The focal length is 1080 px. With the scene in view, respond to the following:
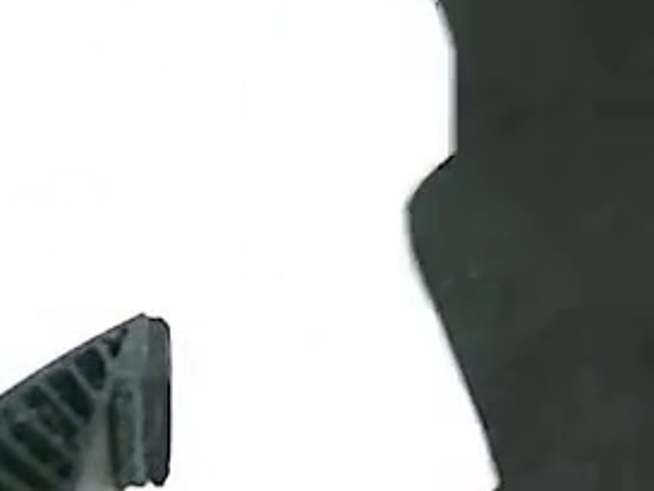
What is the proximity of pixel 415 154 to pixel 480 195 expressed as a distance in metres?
0.012

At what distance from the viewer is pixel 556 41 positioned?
6.46 inches

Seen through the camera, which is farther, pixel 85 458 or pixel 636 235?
pixel 636 235

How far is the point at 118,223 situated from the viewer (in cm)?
16.9

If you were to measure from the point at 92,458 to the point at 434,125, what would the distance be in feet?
0.262

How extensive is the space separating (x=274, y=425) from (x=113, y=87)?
0.195 feet

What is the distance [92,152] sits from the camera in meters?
0.167

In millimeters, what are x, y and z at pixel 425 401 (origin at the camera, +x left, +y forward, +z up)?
(-15, 175, -24)

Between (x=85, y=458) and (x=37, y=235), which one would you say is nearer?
(x=85, y=458)

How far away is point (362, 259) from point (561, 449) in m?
0.043

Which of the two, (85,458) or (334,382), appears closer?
(85,458)

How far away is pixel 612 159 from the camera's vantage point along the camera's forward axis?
168 millimetres

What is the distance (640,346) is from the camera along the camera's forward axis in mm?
174

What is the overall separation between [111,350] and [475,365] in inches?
2.68

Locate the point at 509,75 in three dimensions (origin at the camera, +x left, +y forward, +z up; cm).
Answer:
(-2.7, 16.5, 2.5)

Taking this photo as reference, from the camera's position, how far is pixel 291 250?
0.170 m

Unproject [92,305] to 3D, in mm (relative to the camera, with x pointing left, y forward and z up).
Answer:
(37, 172, -10)

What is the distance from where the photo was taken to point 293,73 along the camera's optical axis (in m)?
0.164

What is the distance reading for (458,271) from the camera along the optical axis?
0.172 m

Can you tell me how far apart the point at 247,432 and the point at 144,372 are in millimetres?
57

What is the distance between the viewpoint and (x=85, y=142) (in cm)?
16.6
